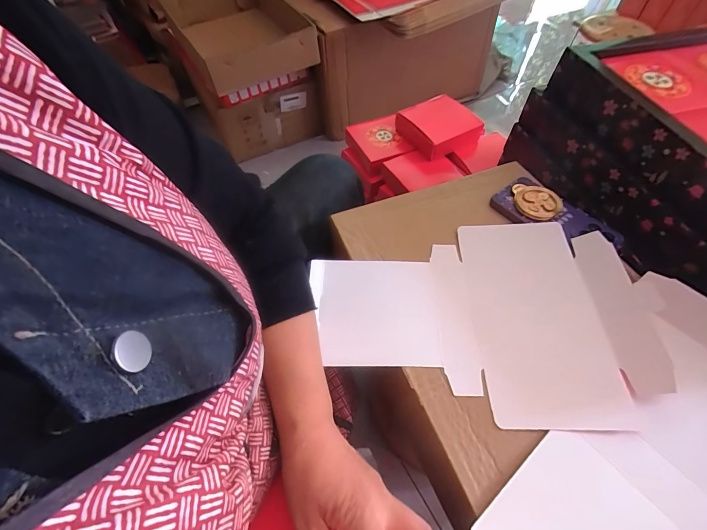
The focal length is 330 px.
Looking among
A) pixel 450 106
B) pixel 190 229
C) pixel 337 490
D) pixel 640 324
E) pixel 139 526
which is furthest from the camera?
pixel 450 106

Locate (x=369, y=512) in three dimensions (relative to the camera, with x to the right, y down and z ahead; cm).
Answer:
(1.1, 16.8, 22.7)

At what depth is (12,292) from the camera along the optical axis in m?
0.110

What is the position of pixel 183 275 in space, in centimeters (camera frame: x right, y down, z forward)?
(-8.1, 0.5, 15.9)

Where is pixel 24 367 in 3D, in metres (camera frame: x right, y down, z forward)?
(-0.104, 0.033, 0.106)

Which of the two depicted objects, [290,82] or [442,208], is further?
[290,82]

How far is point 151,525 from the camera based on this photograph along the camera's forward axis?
127 mm

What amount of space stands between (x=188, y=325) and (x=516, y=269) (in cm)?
36.4

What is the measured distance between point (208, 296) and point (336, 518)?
17.5 cm

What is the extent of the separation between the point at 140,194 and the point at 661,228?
0.522 metres

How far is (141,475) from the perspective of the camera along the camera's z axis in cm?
13.7

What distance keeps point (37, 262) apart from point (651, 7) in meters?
2.324

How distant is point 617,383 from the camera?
316 mm

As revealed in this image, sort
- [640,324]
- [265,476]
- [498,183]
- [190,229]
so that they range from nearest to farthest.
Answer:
[190,229], [265,476], [640,324], [498,183]

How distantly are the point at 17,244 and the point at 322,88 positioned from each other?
1.198 m

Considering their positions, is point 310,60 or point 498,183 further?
point 310,60

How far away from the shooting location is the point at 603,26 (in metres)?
1.278

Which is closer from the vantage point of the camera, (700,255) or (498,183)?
(700,255)

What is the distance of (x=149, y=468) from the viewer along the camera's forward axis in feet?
0.457

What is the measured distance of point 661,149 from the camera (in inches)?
15.03

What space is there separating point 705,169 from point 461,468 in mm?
391

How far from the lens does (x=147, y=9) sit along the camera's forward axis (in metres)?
1.107

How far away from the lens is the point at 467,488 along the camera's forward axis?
0.902 feet
